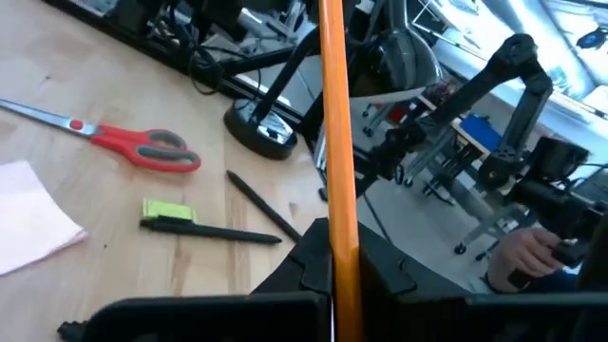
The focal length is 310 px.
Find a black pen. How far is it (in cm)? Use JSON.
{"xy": [167, 224], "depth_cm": 26.2}
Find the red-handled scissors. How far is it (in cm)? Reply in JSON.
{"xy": [148, 153], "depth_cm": 30.6}
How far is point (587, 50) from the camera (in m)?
4.066
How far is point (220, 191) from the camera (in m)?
0.348
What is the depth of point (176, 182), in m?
0.315
